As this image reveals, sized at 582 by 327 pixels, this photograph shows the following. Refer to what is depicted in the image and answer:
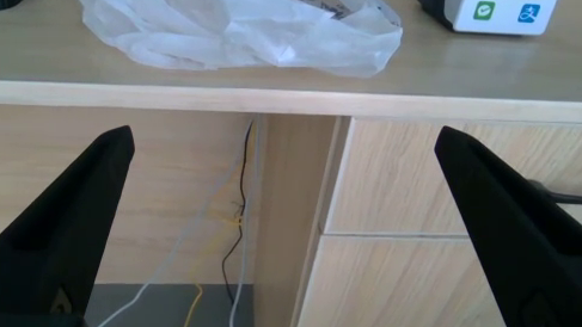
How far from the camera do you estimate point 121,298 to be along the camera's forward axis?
1029mm

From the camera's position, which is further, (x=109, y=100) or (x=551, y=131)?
(x=551, y=131)

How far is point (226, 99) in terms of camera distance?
0.255m

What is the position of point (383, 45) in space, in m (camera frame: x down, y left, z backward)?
(-0.075, -0.058, -0.247)

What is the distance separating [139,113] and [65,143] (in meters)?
0.181

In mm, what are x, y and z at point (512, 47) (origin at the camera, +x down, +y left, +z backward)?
(-108, -203, -367)

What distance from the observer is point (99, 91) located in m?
0.241

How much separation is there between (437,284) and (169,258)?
0.785 m

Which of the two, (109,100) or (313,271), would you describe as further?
(313,271)

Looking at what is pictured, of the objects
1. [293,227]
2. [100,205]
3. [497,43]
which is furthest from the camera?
[293,227]

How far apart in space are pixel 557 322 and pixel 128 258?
3.528ft

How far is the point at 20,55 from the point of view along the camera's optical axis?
0.258m

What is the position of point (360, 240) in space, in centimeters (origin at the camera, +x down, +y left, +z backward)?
(7.2, -6.4, -36.8)

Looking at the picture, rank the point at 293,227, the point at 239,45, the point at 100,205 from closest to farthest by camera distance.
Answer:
the point at 100,205 < the point at 239,45 < the point at 293,227

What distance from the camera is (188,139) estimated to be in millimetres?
791

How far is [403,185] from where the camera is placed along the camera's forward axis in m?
0.332

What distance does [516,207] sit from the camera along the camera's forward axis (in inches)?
3.78

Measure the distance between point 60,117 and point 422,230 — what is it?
71.2 centimetres

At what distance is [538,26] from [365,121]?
8.71 inches

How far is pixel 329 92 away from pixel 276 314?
430 millimetres

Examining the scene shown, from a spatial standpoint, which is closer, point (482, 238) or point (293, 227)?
point (482, 238)

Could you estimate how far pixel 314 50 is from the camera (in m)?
0.246

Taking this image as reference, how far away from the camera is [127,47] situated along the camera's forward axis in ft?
0.874
